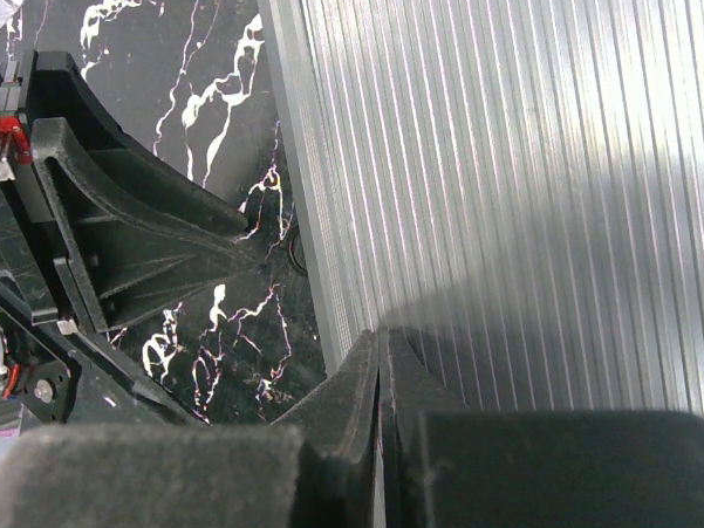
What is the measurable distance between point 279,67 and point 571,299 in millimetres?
114

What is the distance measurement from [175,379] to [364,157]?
0.861 feet

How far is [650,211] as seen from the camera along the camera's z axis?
12.0 centimetres

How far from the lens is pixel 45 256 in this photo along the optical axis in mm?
217

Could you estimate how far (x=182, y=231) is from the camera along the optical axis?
0.24 m

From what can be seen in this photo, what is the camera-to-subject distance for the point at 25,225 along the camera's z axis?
203mm

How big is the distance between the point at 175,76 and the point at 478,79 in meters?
0.24

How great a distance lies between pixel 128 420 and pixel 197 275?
195 mm

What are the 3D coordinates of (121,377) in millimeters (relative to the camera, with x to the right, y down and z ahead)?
(-174, 86, 395)

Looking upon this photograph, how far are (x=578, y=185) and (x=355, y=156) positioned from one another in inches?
2.52

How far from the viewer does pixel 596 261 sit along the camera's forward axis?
5.03 inches

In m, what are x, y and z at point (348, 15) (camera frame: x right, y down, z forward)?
(-0.001, -0.072, 0.149)

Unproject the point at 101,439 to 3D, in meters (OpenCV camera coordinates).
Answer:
(-0.017, 0.012, 0.035)

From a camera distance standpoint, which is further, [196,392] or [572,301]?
[196,392]

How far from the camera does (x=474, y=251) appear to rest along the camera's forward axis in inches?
5.56

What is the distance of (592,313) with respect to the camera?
130 mm

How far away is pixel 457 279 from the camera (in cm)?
14.4

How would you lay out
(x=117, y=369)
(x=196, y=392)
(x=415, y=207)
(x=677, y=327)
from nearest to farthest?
1. (x=677, y=327)
2. (x=415, y=207)
3. (x=196, y=392)
4. (x=117, y=369)

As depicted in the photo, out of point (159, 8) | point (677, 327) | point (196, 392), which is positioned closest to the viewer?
point (677, 327)

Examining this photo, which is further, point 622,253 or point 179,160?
point 179,160

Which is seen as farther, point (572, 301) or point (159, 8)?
point (159, 8)

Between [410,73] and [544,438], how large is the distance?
0.424 ft

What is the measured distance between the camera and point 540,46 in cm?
12.7
